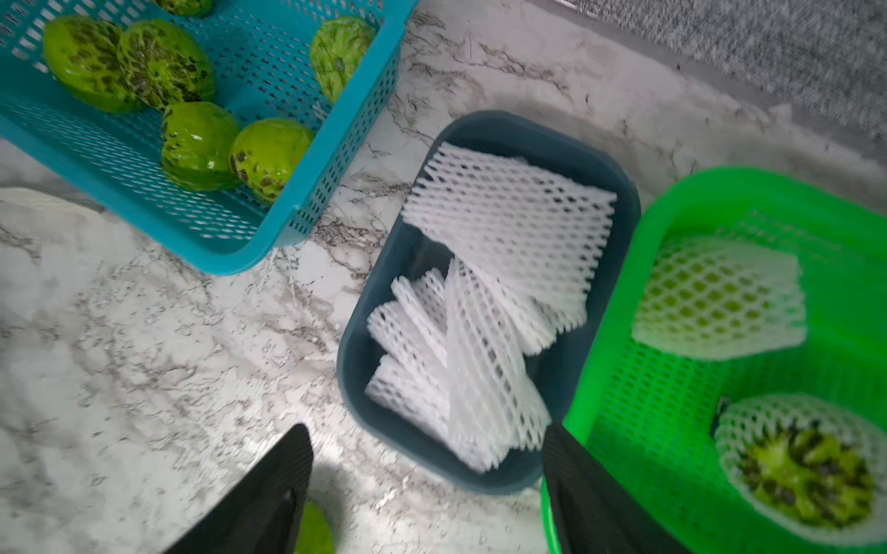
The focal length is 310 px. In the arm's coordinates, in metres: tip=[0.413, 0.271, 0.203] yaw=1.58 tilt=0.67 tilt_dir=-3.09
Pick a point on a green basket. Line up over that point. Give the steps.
Green basket: pixel (637, 384)
Going straight down, the gripper lands at: (440, 385)
Error right in the image ≈ 0.169 m
Error up in the image ≈ -0.006 m
Image right, in the arm's axes = (cos(yaw), sin(yaw)) = (cos(1.58), sin(1.58)) = (-0.009, 1.000)
Image up, in the arm's axes = (-sin(yaw), cos(yaw)) = (-1.000, -0.009)
Move = error right * image right + error up * image up = 0.169 * (-0.009, 1.000) + (-0.006) * (-1.000, -0.009) = (0.004, 0.169) m
Goal = tip + move = (0.413, 0.271) + (0.004, 0.169) = (0.417, 0.440) m
Distance to move = sqrt(0.004^2 + 0.169^2) = 0.169 m
Lined up already (within 0.02 m)? 0.169 >= 0.02, so no
